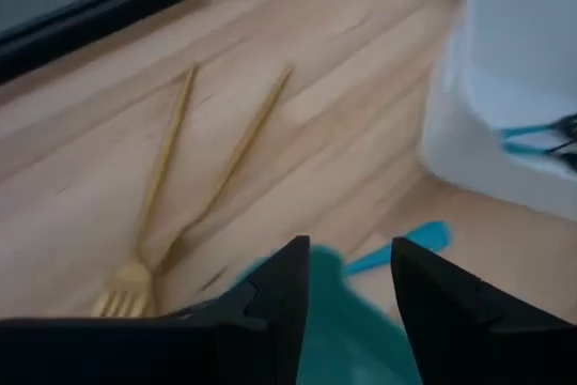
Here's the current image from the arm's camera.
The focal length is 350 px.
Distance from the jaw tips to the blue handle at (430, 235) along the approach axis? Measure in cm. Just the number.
12

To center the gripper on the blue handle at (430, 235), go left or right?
right

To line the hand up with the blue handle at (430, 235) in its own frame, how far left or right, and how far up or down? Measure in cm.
6 right, then 5 down

